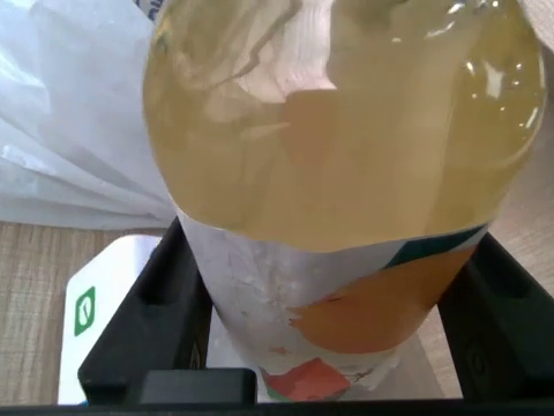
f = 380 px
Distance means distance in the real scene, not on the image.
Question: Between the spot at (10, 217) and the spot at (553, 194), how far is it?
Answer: 39.2 cm

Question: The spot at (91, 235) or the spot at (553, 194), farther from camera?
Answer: the spot at (553, 194)

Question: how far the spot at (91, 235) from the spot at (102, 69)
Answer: 9.2 cm

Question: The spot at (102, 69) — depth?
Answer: 17.4 cm

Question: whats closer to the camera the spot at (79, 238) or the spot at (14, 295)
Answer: the spot at (14, 295)

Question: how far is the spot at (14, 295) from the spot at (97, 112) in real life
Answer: 9.1 cm

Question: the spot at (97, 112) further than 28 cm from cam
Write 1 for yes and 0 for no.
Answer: 0

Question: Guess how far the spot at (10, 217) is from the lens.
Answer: 18.4 cm

